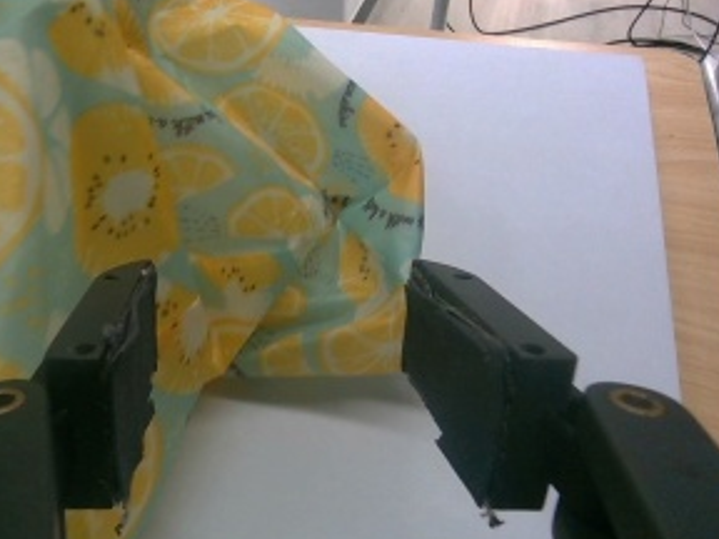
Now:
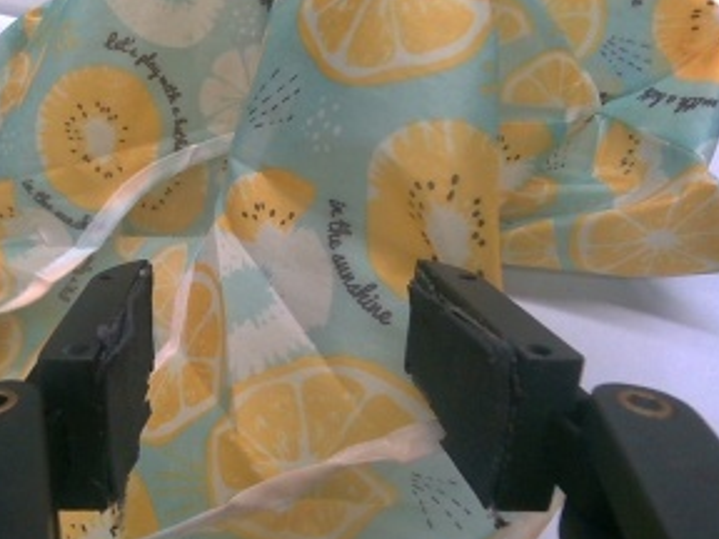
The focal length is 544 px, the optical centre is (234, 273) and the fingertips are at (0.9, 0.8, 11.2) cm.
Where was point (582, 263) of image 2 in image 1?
[332, 372]
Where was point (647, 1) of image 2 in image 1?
[350, 124]
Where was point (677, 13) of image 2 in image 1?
[376, 133]
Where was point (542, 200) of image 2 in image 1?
[296, 312]
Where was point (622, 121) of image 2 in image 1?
[354, 229]
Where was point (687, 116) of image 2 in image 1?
[393, 232]
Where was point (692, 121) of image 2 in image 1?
[397, 238]
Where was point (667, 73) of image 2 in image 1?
[385, 183]
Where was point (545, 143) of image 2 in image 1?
[275, 271]
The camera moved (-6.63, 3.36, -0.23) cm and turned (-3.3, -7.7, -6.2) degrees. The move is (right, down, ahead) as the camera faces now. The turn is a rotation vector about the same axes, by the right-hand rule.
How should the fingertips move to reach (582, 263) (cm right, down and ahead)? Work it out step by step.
In image 1: (332, 372)
Lens distortion: small
Without the rotation = (332, 372) rotated by (3.3, 7.7, 6.2) degrees = (398, 357)
Parallax in x = 398 − 582 = -184 px
Pixels from centre = 398 − 234 = 164 px
Depth = (focal length × move right − pixels from centre × move ahead) ÷ parallax = (544 × (-6.63) − 164 × (-0.23)) ÷ (-184) = (-3606.72 − (-37.72)) ÷ (-184) = -3569 ÷ (-184) = 19.4 cm
Right of the camera = (x − centre x) × depth ÷ focal length = (582 − 234) × 19.4 ÷ 544 = 12.4 cm
Down from the camera = (y − centre y) × depth ÷ focal length = (263 − 273) × 19.4 ÷ 544 = -0.4 cm
From the fingertips = (right, down, depth) − fingertips = (12.4, -0.4, 19.4) − (0.9, 0.8, 11.2) = (11.5, -1.2, 8.2) cm
Would closing now pinch that exact spot? no
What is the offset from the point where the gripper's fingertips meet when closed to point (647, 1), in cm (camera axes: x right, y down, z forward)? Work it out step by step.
In image 1: (350, 124)
Lens distortion: small
Without the rotation = (350, 124) rotated by (3.3, 7.7, 6.2) degrees = (450, 101)
Parallax in x = 450 − 647 = -197 px
Pixels from centre = 450 − 234 = 216 px
Depth = (focal length × move right − pixels from centre × move ahead) ÷ parallax = (544 × (-6.63) − 216 × (-0.23)) ÷ (-197) = (-3606.72 − (-49.68)) ÷ (-197) = -3557.04 ÷ (-197) = 18.1 cm
Right of the camera ≈ 13.9 cm
Down from the camera ≈ -9.2 cm
From the fingertips = (right, down, depth) − fingertips = (13.9, -9.2, 18.1) − (0.9, 0.8, 11.2) = (13.0, -10.0, 6.9) cm
Would closing now pinch that exact spot? no
